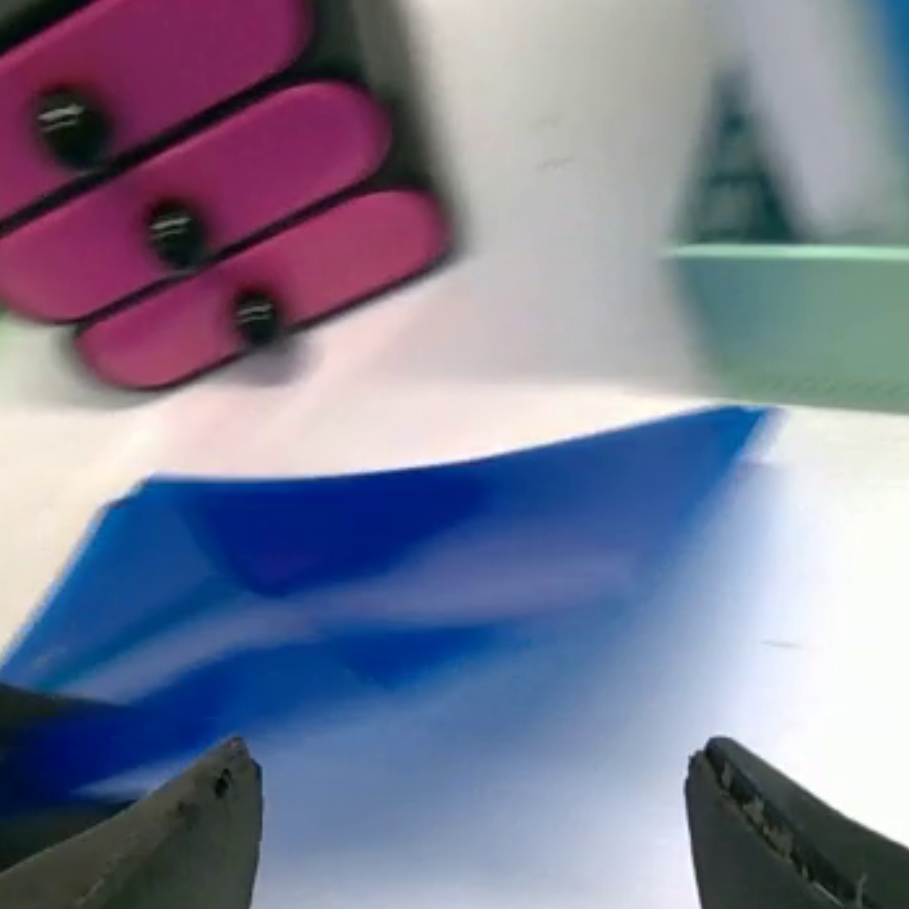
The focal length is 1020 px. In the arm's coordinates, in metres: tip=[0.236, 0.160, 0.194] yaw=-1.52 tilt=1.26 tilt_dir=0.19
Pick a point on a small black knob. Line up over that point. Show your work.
Small black knob: at (74, 131)
Where the gripper would land: (719, 901)
Gap right in the image ~ -0.164 m
Gap up in the image ~ 0.245 m
Image right, in the arm's axes = (cos(yaw), sin(yaw)) = (cos(-1.52), sin(-1.52)) = (0.051, -0.999)
Image up, in the arm's axes = (-sin(yaw), cos(yaw)) = (0.999, 0.051)
Move = gap right * image right + gap up * image up = -0.164 * (0.051, -0.999) + 0.245 * (0.999, 0.051) = (0.236, 0.176) m
Goal = tip + move = (0.236, 0.160) + (0.236, 0.176) = (0.472, 0.336) m
Length of the move = sqrt(0.236**2 + 0.176**2) = 0.294 m
Lined up before the move (within 0.02 m)? 0.294 >= 0.02, so no
